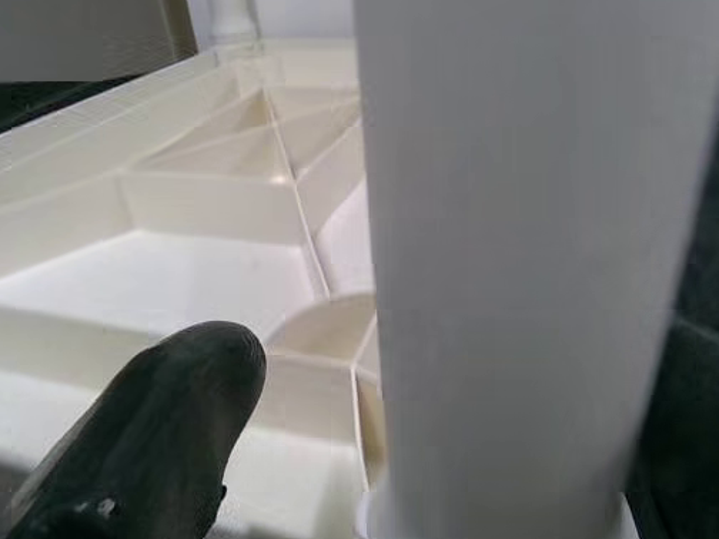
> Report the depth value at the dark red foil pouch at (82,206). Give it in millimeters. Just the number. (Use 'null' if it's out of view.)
null
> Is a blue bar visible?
no
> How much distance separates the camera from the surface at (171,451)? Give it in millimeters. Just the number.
67
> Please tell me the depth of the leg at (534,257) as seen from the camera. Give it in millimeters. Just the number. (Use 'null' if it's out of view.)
56
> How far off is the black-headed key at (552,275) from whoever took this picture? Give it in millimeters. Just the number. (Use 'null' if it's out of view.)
null
